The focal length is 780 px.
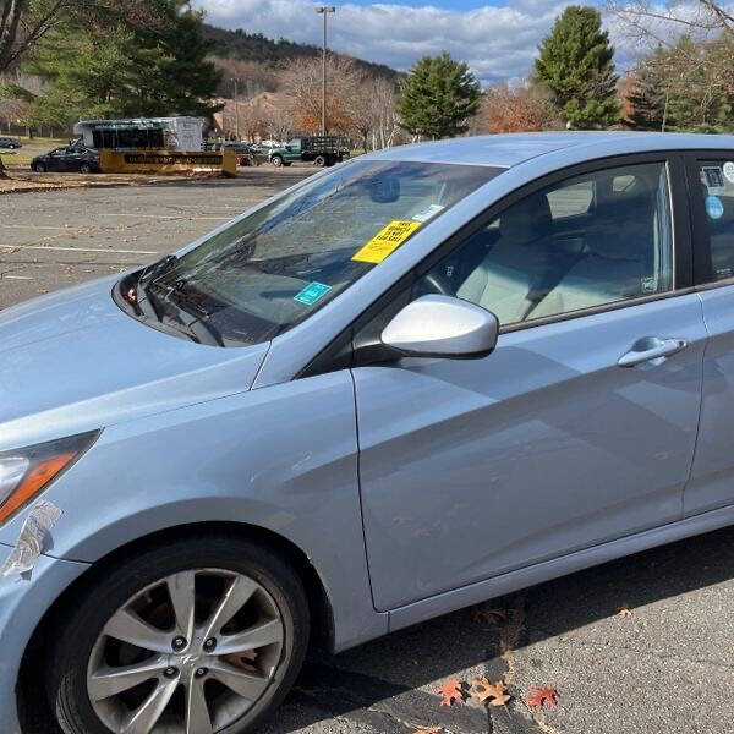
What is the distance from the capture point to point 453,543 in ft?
7.46

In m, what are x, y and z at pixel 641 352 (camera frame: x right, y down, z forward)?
(0.86, -0.04, 2.44)

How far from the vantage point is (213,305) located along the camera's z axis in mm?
2479

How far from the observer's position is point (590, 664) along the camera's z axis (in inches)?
101

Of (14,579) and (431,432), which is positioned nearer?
(14,579)

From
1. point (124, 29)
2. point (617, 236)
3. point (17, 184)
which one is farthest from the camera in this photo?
point (124, 29)

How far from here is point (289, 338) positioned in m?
2.10

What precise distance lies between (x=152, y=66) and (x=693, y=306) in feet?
172

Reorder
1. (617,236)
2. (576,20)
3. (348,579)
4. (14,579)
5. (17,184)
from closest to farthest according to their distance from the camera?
(14,579), (348,579), (617,236), (17,184), (576,20)

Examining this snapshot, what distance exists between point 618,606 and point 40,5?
32.4 metres

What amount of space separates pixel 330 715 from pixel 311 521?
27.3 inches

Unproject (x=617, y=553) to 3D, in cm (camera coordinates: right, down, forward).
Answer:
(84, 62, 261)

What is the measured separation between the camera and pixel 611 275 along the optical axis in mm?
2627

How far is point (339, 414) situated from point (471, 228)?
70 cm

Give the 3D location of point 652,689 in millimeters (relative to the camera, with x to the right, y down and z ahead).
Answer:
(897, 1012, 2451)

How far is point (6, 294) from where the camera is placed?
25.9ft

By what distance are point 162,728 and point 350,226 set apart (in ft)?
5.27

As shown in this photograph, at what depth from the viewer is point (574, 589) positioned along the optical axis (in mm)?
2988

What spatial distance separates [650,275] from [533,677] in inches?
54.0

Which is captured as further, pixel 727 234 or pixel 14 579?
pixel 727 234

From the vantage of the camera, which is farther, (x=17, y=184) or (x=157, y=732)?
(x=17, y=184)

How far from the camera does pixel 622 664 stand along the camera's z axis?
256cm

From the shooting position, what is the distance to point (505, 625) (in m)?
2.78
